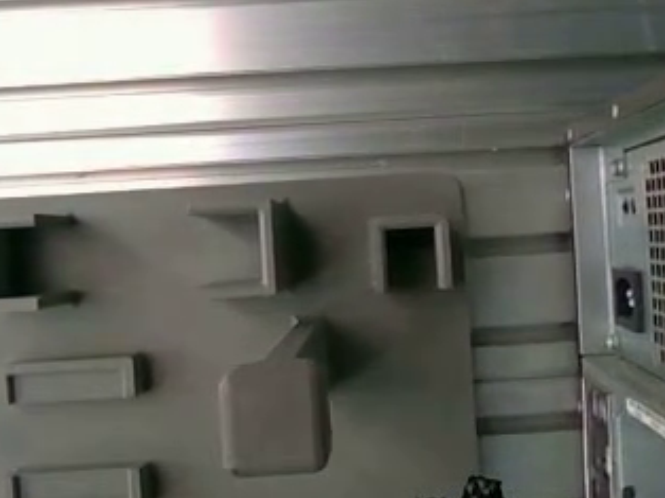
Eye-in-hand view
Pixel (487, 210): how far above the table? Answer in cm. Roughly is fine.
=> 0 centimeters
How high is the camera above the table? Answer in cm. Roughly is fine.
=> 37 centimeters
